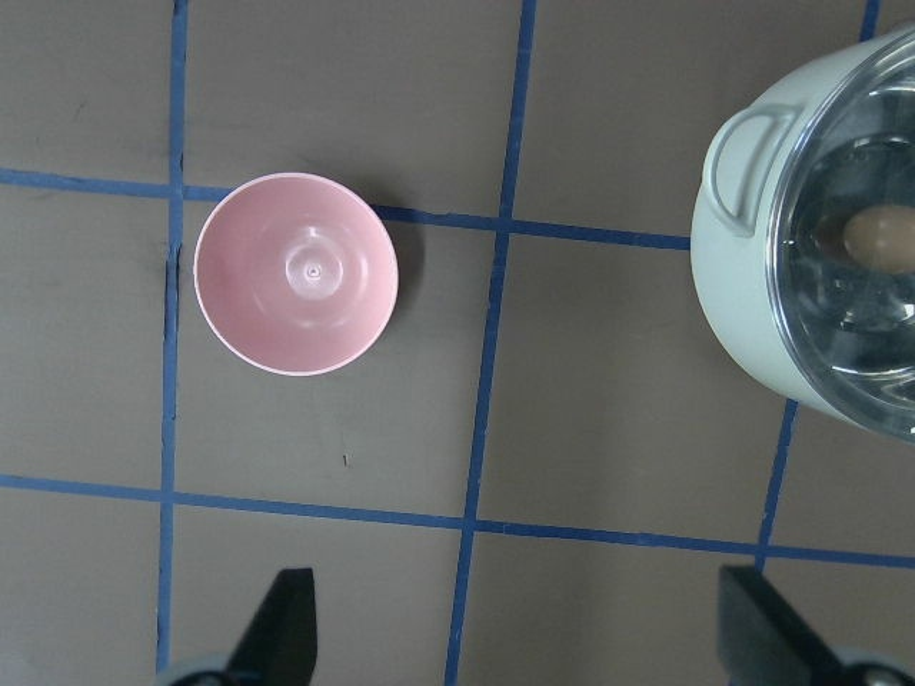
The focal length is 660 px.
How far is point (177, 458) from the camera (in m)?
0.517
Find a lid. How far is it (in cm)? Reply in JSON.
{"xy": [844, 210], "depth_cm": 43.9}
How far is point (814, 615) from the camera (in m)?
0.547
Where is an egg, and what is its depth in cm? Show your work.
Position in the image: (878, 236)
Endpoints: (878, 206), (878, 270)
Apparent size = 270 - 206 = 64 px
Physical size: about 4.3 cm
Distance = focal length * physical size / apparent size = 660 * 4.3 / 64 = 44.3 cm
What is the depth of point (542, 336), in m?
0.501
